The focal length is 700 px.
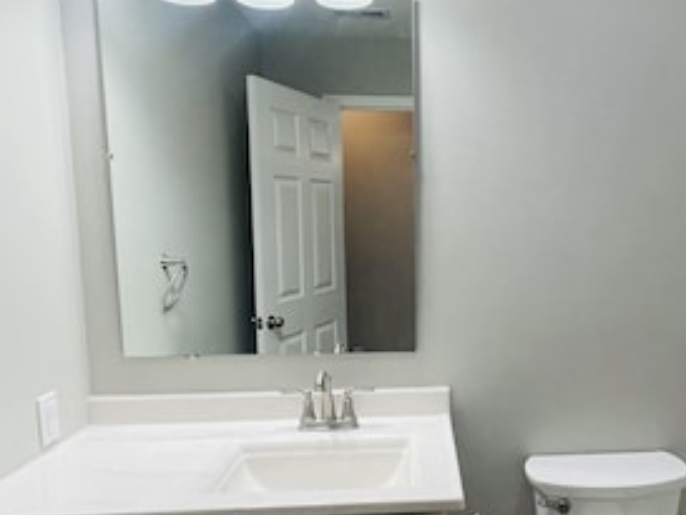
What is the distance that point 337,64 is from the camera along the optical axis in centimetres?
177

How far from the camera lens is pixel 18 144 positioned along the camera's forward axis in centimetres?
163

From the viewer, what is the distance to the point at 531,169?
1724mm

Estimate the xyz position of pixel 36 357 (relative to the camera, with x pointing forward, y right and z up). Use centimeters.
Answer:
(166, -64, -23)

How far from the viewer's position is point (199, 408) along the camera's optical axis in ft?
6.07

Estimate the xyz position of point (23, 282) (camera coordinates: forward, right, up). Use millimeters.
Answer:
(1615, -642, -60)

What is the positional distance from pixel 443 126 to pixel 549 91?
0.91 ft

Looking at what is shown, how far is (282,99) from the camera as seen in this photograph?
1.80 metres

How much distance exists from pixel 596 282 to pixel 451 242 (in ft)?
1.28

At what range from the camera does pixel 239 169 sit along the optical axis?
5.93 ft

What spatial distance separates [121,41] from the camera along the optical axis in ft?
5.97

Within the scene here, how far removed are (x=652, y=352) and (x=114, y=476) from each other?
130 cm

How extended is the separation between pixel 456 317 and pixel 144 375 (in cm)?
80

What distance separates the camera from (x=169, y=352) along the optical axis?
1856 millimetres

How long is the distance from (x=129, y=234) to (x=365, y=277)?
0.58 metres

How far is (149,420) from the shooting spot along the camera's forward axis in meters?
1.86

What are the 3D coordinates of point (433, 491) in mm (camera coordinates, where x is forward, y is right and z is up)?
(1288, 175, -443)

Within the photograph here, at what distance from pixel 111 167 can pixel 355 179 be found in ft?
1.91
